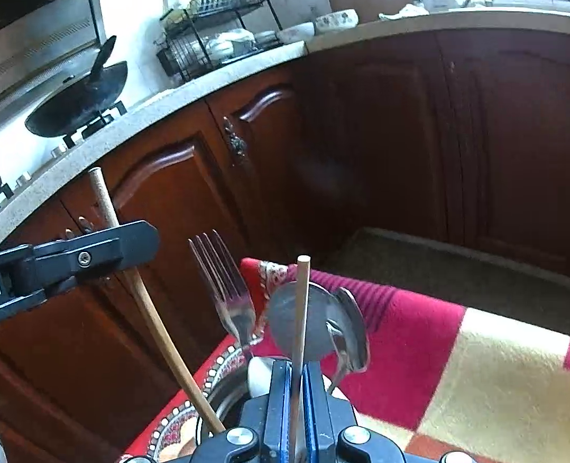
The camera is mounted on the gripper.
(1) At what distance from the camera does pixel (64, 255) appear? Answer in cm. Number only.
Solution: 9.1
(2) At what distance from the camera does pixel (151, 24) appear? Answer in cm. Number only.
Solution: 103.8
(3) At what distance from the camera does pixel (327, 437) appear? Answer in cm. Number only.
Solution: 7.0
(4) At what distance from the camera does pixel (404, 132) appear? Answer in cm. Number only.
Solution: 86.7
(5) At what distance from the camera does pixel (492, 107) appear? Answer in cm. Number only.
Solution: 63.5
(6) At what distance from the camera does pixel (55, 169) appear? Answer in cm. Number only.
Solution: 49.9
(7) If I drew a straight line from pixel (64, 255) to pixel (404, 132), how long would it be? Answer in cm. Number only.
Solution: 92.6
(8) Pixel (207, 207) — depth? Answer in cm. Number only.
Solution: 77.4
